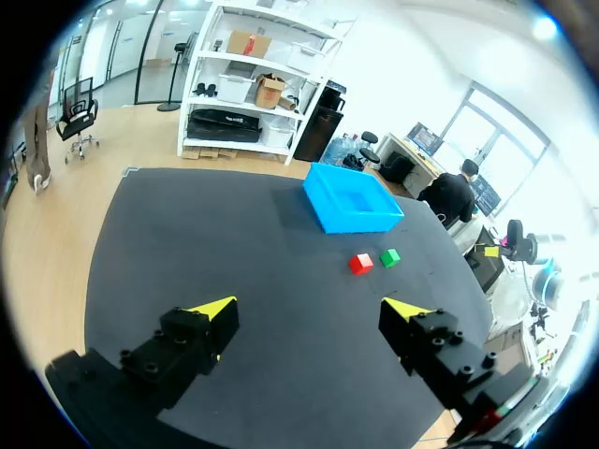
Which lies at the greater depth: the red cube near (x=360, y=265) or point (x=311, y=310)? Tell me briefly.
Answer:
Probably the red cube near (x=360, y=265).
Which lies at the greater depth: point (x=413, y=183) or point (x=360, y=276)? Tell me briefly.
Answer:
Probably point (x=413, y=183).
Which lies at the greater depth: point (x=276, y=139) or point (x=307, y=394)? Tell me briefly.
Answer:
Probably point (x=276, y=139).
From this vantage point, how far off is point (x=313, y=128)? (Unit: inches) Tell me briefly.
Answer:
Approximately 73.2 inches.
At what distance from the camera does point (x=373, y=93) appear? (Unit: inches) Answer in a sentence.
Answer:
I'd estimate 74.9 inches.
